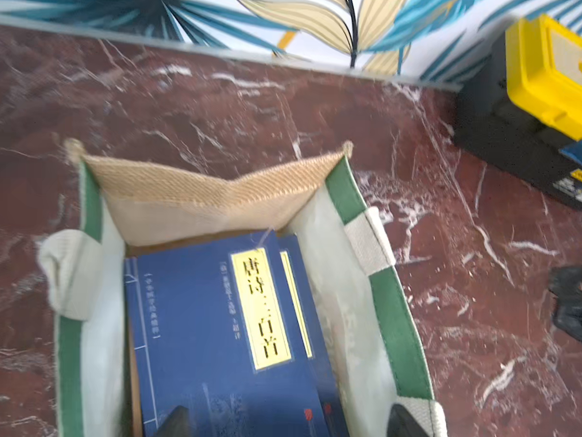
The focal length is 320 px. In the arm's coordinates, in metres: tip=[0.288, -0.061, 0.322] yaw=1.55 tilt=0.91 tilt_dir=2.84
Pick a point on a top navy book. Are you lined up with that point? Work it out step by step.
Top navy book: pixel (216, 387)
Where the gripper would land if lowered straight down: (208, 393)
Error right in the picture ≈ 0.006 m
Error up in the picture ≈ 0.005 m
Picture right, in the arm's axes = (cos(yaw), sin(yaw)) = (cos(1.55), sin(1.55)) = (0.021, 1.000)
Picture up, in the arm's axes = (-sin(yaw), cos(yaw)) = (-1.000, 0.021)
Move = error right × picture right + error up × picture up = 0.006 × (0.021, 1.000) + 0.005 × (-1.000, 0.021) = (-0.005, 0.006) m
Goal = tip + move = (0.288, -0.061) + (-0.005, 0.006) = (0.283, -0.055) m
Length of the move = √((-0.005)² + 0.006²) = 0.008 m
Lined up (within 0.02 m)? 0.008 < 0.02, so yes
